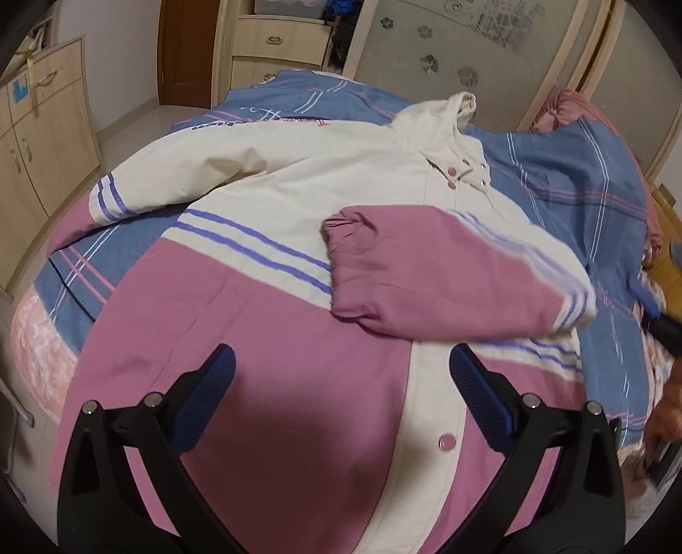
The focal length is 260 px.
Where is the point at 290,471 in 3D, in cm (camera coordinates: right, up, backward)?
(-3.2, -12.4, -12.6)

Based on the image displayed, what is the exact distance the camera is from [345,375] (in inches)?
6.78

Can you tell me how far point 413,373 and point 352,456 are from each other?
0.255 feet

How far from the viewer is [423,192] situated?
34.0 cm

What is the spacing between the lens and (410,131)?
0.382m

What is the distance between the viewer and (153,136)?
3.676 ft

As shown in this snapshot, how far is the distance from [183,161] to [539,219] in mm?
715

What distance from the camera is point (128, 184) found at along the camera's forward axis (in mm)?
208

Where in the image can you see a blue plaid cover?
[575, 179]

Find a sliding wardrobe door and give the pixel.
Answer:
(460,55)

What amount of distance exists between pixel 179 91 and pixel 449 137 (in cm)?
197.5

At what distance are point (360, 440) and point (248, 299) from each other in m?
0.127

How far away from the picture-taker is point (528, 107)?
0.746 metres

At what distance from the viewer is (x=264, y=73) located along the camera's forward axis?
892 mm

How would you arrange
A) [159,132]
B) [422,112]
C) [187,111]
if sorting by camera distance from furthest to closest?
[187,111], [159,132], [422,112]

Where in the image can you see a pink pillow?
[571,106]

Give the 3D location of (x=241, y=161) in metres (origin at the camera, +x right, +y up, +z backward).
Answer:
(-0.105, 0.116, -0.246)

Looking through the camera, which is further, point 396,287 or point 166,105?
point 166,105

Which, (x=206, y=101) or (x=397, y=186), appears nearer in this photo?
(x=397, y=186)

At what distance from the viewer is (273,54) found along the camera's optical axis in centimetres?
81.7
